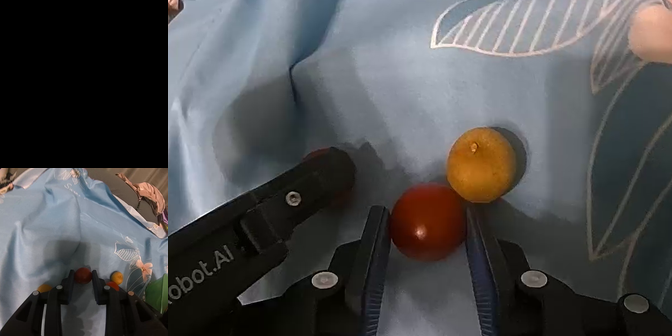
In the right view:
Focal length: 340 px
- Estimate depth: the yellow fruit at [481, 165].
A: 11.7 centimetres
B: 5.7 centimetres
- A: 11.7 centimetres
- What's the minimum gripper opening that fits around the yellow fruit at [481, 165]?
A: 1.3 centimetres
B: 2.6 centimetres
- B: 2.6 centimetres
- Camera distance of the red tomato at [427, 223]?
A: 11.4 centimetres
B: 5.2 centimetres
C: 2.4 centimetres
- A: 11.4 centimetres
